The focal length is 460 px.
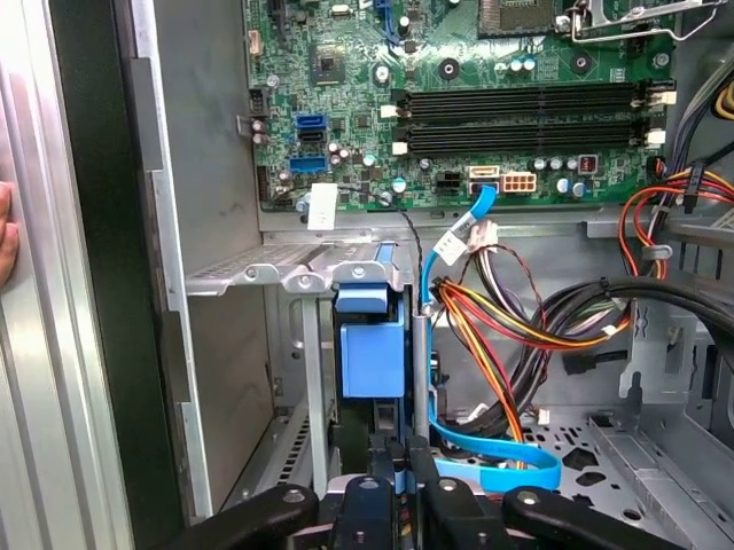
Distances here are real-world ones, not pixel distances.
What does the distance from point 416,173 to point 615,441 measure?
21.4cm

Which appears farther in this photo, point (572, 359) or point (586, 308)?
point (572, 359)

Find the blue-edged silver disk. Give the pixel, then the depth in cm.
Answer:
(373, 359), 15.5 cm

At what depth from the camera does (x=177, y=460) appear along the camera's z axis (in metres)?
0.152

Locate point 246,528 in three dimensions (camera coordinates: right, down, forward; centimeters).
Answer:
(-2.5, 5.0, 9.1)

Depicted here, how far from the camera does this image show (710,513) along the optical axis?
0.224 meters

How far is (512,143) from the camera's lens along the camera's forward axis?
0.868 feet

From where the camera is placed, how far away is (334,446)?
0.169 m

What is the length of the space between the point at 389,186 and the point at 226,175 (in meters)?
0.097

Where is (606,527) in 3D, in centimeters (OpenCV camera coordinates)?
(4.7, 4.9, 8.9)

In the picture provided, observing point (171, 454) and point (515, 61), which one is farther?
point (515, 61)

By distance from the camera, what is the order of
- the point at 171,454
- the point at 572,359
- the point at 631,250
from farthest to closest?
the point at 572,359 > the point at 631,250 > the point at 171,454

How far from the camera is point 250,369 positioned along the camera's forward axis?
0.911ft

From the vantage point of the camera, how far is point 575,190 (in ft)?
0.870

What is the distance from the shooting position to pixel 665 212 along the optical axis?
0.255 meters

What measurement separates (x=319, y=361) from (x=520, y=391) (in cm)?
13.3

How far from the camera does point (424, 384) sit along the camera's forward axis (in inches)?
6.57

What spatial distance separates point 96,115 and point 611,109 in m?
0.258
